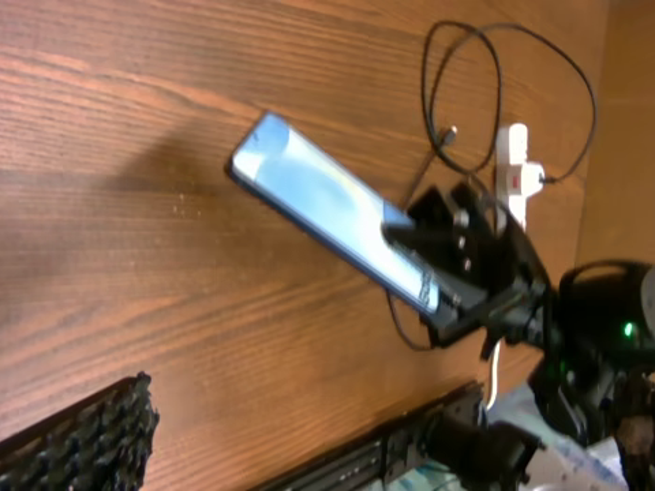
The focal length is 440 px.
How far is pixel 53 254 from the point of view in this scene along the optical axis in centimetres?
30.9

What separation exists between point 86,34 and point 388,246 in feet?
0.787

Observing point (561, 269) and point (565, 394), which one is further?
point (561, 269)

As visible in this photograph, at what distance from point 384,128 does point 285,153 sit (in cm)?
25.4

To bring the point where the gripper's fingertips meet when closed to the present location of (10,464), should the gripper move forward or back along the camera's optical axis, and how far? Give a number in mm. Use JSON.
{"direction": "back", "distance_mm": 30}

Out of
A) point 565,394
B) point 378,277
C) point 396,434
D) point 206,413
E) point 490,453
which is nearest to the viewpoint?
point 378,277

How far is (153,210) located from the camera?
13.59 inches

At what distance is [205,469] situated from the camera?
40.7 cm

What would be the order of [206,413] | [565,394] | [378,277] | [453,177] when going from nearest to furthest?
[378,277], [565,394], [206,413], [453,177]

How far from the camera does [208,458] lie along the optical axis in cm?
40.8

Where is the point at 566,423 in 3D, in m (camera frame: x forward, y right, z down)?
(0.341, 0.194, 0.145)

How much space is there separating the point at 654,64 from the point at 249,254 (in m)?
0.932

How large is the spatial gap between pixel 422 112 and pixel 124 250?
36.7 cm

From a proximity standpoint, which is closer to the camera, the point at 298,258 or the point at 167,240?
the point at 167,240

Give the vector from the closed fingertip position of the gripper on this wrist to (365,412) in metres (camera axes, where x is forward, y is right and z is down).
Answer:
(0.449, 0.039, 0.172)

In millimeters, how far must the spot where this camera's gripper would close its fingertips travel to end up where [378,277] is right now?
191

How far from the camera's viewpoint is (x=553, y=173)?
812mm

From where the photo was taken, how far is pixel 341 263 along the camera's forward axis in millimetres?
481

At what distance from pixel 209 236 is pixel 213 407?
0.502ft

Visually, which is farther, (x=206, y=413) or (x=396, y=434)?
(x=396, y=434)

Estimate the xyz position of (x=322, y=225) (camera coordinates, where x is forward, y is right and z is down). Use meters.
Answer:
(0.267, -0.002, -0.012)

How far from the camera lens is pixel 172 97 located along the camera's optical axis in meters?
0.342

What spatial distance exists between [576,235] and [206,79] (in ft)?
2.904

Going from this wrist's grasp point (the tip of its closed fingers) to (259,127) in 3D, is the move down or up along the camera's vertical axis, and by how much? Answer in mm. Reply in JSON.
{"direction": "up", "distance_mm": 103}

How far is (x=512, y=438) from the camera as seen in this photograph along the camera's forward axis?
49.6 cm

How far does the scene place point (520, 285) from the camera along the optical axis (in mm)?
283

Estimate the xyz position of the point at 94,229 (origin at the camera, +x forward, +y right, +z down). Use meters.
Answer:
(0.322, -0.160, -0.011)
